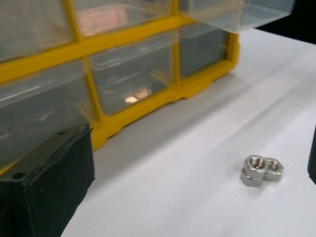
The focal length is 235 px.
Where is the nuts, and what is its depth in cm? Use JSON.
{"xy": [261, 168], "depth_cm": 22.9}
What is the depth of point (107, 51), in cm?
23.2
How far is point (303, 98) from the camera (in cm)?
34.9
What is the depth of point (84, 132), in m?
0.09
